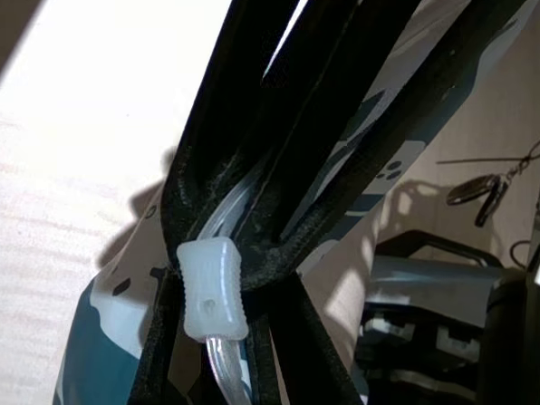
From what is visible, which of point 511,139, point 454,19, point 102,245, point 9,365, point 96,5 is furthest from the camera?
point 511,139

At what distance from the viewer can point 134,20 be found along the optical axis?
0.318 metres

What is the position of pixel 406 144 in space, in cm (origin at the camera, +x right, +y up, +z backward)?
(1.8, 0.8, -8.5)

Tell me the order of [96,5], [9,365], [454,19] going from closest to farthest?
[454,19], [9,365], [96,5]

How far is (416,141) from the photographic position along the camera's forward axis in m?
0.088

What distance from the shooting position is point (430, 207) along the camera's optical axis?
1.072 meters

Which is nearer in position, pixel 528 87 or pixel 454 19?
pixel 454 19

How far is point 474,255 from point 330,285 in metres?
0.737

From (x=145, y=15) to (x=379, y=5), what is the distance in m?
0.264

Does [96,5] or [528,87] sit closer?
[96,5]

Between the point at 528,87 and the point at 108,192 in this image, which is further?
the point at 528,87

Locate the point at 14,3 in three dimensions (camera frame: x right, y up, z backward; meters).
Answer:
(-0.136, 0.107, -0.305)

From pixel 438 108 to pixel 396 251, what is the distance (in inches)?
34.29

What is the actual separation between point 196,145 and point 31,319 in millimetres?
186

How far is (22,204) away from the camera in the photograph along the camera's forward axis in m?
0.256

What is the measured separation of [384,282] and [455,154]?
47.4 centimetres

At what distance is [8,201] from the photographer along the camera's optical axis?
0.254 metres

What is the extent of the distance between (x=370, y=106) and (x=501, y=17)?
18mm

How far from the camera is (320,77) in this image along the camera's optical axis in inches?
3.25

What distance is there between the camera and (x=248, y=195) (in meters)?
0.083

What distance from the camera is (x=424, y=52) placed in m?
0.080

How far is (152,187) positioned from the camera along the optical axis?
27.5cm

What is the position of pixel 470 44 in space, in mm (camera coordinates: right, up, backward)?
(25, 19, -80)
